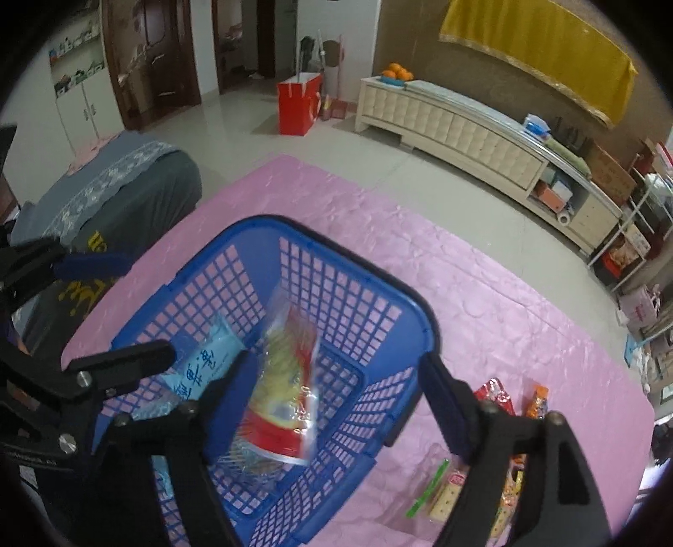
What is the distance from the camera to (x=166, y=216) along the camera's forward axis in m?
0.535

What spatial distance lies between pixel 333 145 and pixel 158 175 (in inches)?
42.42

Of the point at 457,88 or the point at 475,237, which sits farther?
the point at 457,88

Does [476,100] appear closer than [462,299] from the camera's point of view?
No

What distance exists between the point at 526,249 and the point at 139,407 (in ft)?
4.618

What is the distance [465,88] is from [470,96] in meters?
0.063

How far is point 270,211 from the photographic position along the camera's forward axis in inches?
14.86

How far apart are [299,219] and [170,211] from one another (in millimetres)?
418

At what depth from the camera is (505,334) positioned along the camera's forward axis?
0.288m

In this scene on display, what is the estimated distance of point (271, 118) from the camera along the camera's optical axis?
5.107 ft

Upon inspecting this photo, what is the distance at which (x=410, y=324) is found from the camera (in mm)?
164

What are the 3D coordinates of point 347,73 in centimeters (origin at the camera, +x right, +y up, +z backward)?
(7.7, 154.9, -140.1)

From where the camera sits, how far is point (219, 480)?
17.8cm

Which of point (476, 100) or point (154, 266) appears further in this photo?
point (476, 100)

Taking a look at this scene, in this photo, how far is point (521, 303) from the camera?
0.315 meters

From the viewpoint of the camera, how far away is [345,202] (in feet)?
1.306

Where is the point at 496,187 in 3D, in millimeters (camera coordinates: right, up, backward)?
(895, 555, -1171)

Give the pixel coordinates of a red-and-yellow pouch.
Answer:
[290,378]
